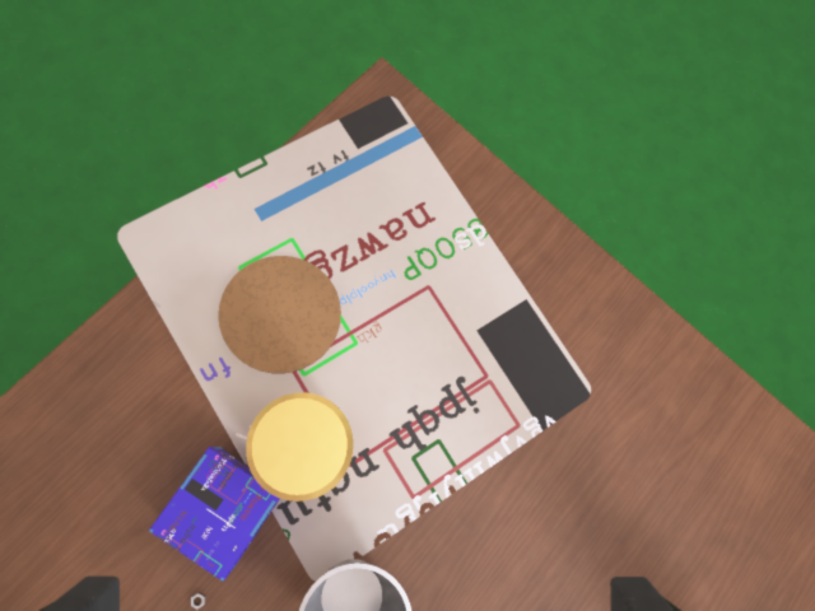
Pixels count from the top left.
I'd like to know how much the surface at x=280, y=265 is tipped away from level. 0 degrees
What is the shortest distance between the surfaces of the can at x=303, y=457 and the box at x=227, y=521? 0.6 centimetres
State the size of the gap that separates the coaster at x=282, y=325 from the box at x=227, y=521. 6.7 centimetres
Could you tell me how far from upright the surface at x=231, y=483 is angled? 90 degrees
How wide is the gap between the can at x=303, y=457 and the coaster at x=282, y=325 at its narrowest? 2.9 centimetres
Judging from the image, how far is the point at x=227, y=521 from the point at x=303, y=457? 10.6 centimetres
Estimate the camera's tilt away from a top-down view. 15 degrees
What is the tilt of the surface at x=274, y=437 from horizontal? 0 degrees
